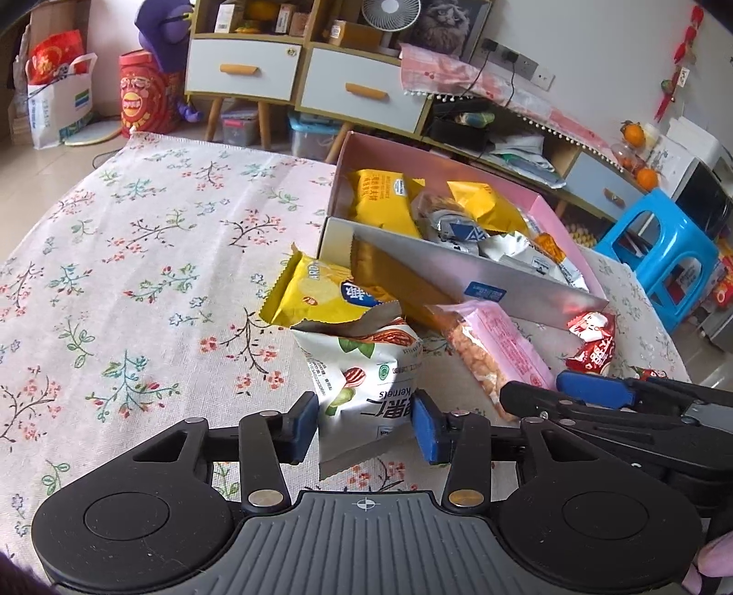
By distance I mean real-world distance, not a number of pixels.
Between the spot at (407, 585) and the spot at (493, 454), the distance is 6.0 centimetres.
Measured from the camera, the spot at (280, 35) is 71.9 centimetres away.
The spot at (407, 585) appears at a camera distance of 3.9 centimetres.
In camera coordinates, the spot at (598, 229) has a depth of 120.4 centimetres.
Measured in 3D, the distance from the spot at (280, 35) to the spot at (598, 229) is 141.6 centimetres.
Along the camera's viewing axis, the spot at (239, 548) is 4.4 centimetres out.
